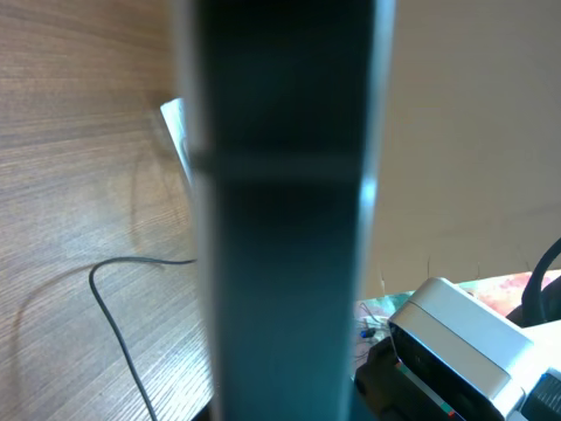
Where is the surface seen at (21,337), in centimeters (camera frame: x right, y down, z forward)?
(-22.2, 10.9, 32.9)

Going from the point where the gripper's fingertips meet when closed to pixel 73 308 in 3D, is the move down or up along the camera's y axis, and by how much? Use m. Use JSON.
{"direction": "down", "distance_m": 0.061}

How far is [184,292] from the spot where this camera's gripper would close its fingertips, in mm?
436

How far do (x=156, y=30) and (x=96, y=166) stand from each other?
274 millimetres

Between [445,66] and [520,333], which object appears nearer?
[520,333]

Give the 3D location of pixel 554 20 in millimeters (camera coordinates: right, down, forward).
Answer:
(506, -351, 679)

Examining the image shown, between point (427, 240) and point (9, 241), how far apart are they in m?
0.79

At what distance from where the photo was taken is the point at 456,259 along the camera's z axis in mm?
865

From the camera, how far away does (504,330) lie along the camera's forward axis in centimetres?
11.0

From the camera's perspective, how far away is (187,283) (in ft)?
1.69

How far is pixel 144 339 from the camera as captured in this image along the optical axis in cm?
43.4

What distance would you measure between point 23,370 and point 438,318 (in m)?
0.35

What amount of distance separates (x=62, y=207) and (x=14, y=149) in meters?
0.07

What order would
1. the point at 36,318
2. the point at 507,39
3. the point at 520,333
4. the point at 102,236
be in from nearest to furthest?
1. the point at 520,333
2. the point at 36,318
3. the point at 102,236
4. the point at 507,39

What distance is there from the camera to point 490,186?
0.79m

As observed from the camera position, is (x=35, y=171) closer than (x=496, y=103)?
Yes

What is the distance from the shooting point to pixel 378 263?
0.94m

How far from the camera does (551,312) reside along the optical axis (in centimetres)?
16.8

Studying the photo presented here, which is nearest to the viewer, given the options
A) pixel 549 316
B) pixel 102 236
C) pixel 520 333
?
pixel 520 333

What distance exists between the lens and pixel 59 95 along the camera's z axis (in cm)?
41.7

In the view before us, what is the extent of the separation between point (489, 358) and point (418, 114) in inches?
30.30

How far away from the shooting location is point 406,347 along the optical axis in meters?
0.12

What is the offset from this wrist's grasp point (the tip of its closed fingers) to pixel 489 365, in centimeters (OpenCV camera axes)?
(5.7, 1.0, 1.0)

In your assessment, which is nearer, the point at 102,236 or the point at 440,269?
the point at 102,236

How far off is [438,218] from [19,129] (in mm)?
777

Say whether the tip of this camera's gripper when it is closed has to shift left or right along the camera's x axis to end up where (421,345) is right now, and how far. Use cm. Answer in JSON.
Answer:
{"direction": "right", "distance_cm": 4.2}

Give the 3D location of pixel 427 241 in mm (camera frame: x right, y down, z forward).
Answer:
(342, 72, 871)
